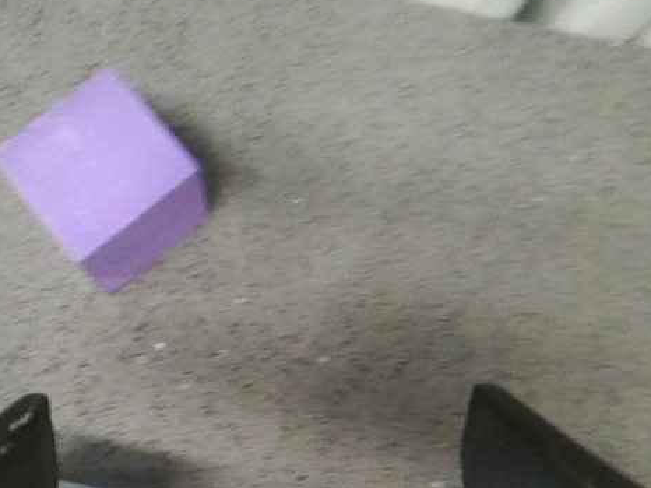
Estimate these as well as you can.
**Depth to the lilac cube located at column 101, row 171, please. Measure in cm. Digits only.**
27.0

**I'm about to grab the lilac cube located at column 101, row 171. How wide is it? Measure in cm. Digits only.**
6.1

